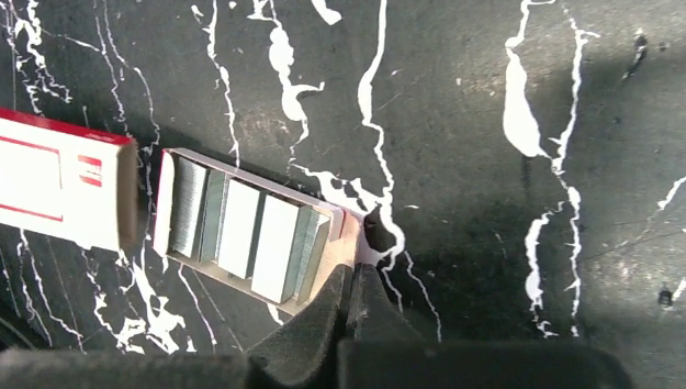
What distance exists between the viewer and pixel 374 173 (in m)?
0.145

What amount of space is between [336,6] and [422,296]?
0.295 feet

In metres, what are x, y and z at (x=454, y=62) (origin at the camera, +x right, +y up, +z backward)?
(0.031, 0.036, -0.129)

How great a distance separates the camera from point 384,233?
0.147 m

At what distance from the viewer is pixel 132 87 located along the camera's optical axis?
0.598 ft

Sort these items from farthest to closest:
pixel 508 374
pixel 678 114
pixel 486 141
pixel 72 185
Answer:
pixel 72 185
pixel 486 141
pixel 678 114
pixel 508 374

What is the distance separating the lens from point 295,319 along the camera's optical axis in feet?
0.326

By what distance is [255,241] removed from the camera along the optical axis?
0.158 m

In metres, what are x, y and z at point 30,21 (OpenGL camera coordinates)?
(-0.123, 0.068, -0.200)

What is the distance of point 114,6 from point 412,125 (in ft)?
0.392

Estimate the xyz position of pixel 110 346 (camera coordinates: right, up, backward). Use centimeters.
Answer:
(-10.3, -6.8, -21.6)

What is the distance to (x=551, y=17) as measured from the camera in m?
0.117

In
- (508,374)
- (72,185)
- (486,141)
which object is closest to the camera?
(508,374)

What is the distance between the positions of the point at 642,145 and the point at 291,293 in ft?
0.368

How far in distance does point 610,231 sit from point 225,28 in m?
0.131

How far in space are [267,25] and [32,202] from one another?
0.340ft

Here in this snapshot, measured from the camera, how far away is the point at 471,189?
0.132 m

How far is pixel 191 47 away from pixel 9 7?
0.094 meters

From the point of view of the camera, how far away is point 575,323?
0.126 meters

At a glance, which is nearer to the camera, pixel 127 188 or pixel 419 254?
pixel 419 254

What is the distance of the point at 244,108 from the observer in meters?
0.162

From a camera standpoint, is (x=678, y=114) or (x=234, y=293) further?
(x=234, y=293)

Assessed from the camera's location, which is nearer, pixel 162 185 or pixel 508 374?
pixel 508 374
